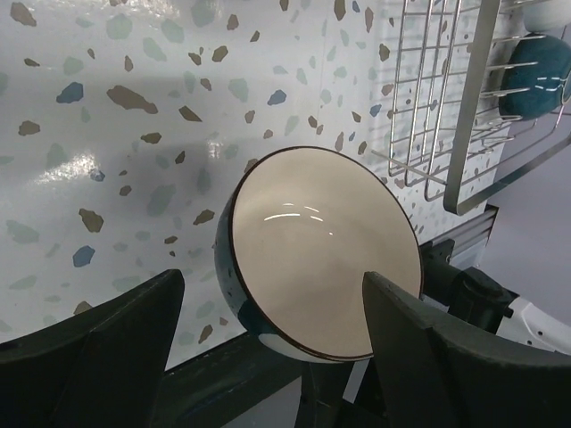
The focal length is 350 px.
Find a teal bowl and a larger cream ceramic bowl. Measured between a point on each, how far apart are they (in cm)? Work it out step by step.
Teal bowl: pixel (546, 78), depth ~ 45.5 cm
Larger cream ceramic bowl: pixel (310, 222), depth ~ 20.9 cm
Difference across the image ~ 37.7 cm
Depth difference = 45.5 - 20.9 = 24.6 cm
Total distance = sqrt(difference across the image**2 + depth difference**2) = sqrt(37.7**2 + 24.6**2) = 45.0 cm
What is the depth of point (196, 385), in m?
0.337
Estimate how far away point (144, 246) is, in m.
0.256
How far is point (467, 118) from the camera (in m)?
0.284
